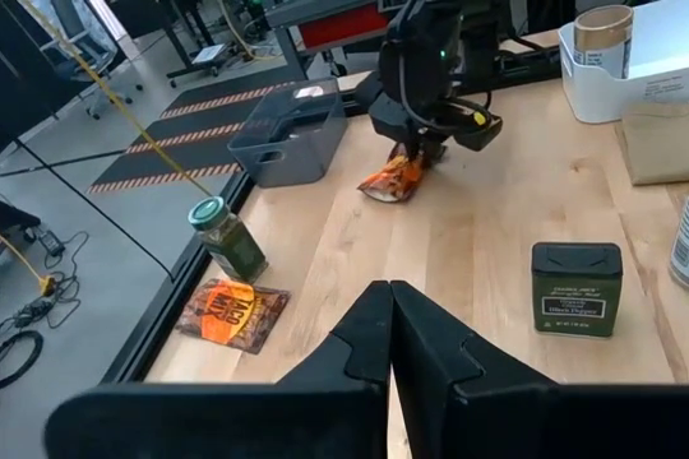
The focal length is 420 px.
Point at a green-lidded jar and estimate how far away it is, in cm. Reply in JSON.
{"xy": [221, 228], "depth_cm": 46.1}
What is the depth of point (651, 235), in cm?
38.2
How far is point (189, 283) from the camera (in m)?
0.54
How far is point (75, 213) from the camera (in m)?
2.97
